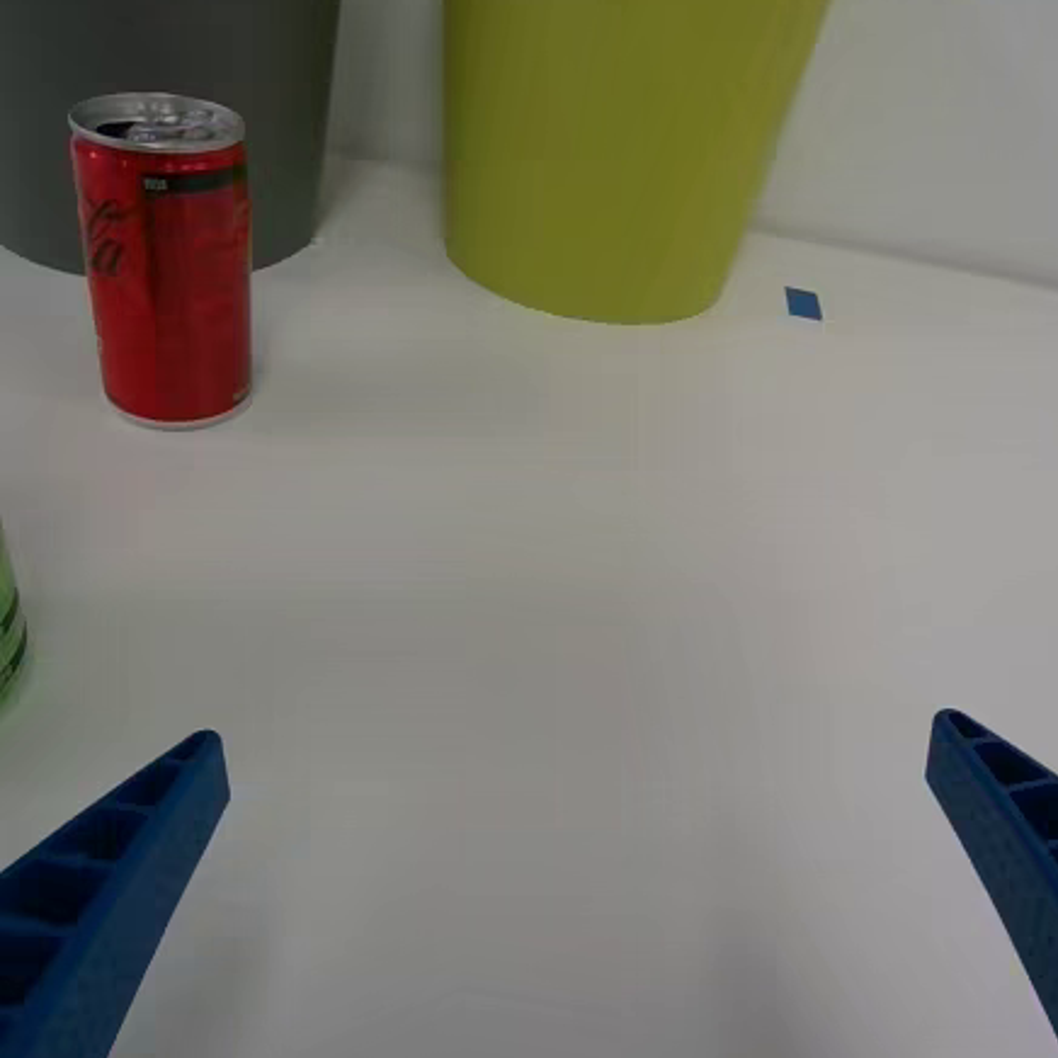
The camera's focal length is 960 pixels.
(1) The can at pixel <163, 209> less wide than 0.02m? Yes or no?
Solution: No.
(2) Length of the can at pixel <163, 209> (longest side)? [m]
Solution: 0.112m.
(3) If I'm looking through this camera, how far away is the can at pixel <163, 209>? [m]
Solution: 0.294m.
